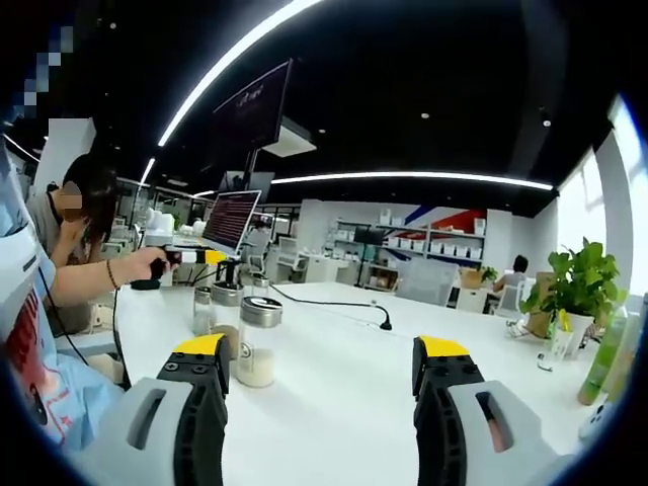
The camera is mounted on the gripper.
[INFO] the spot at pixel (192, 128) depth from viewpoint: 110.9in
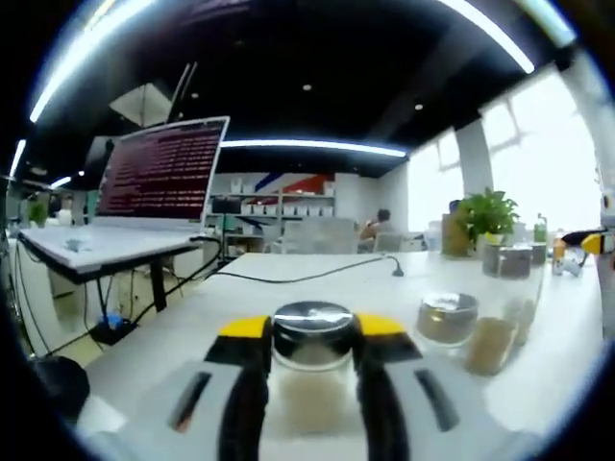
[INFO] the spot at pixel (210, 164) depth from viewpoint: 12.4in
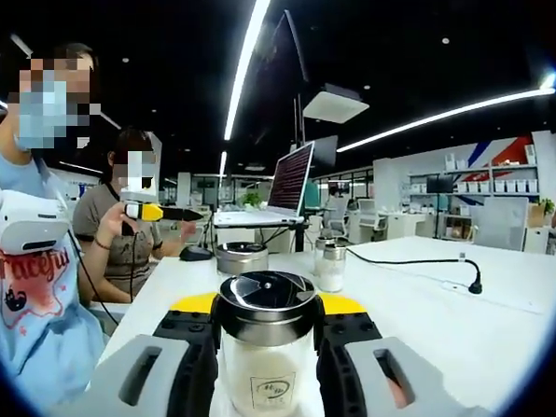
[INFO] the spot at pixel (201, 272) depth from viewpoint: 16.7in
